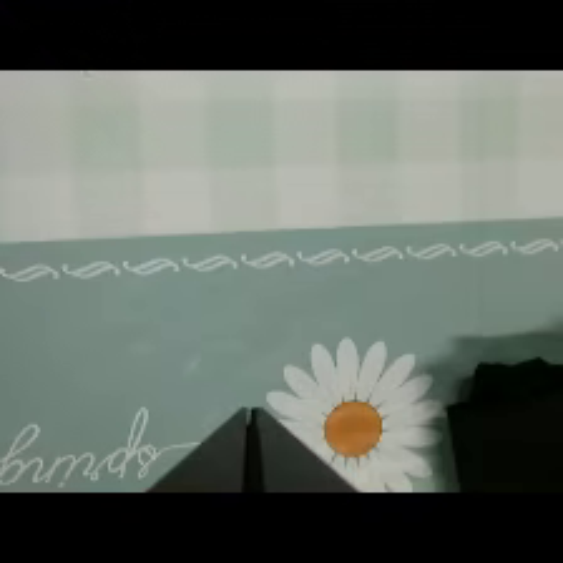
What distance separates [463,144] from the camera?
1.232 ft

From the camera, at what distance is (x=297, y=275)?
0.368 m

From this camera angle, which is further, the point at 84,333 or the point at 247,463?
the point at 84,333

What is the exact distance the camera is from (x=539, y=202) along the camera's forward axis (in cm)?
38.5

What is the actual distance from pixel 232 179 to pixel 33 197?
4.73 inches

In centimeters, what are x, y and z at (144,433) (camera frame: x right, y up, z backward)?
(-6.3, -7.6, -36.3)

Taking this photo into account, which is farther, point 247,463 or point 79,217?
point 79,217

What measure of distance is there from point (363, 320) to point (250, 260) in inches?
3.30

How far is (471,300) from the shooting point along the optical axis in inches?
15.08

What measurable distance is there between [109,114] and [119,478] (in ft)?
0.738

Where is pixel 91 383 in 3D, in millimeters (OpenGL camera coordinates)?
(-94, -43, -357)

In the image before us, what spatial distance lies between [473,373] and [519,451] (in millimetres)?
55

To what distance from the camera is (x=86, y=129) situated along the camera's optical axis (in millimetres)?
346

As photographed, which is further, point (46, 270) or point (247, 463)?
point (46, 270)

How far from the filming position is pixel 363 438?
38.0 centimetres

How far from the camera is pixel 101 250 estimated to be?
0.352 meters

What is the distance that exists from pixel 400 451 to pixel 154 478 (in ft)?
0.535

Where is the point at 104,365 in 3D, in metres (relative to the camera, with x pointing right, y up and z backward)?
(-0.087, -0.032, -0.357)

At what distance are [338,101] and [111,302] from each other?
0.622ft

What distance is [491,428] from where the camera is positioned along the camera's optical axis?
0.364 metres

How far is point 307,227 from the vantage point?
0.366 m
